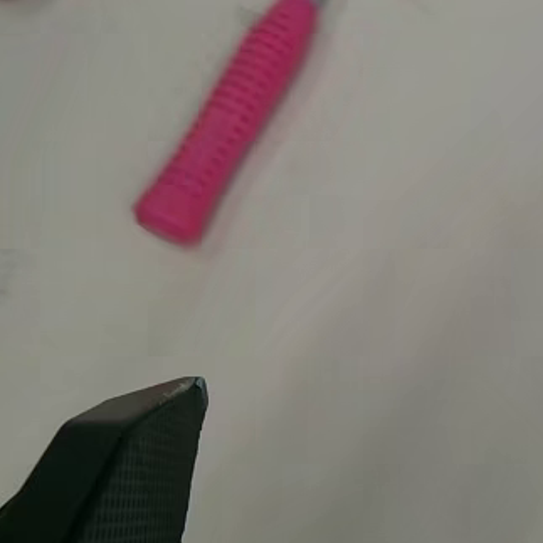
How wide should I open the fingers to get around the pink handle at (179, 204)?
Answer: 2.0 cm
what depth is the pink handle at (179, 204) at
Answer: 22.1 cm
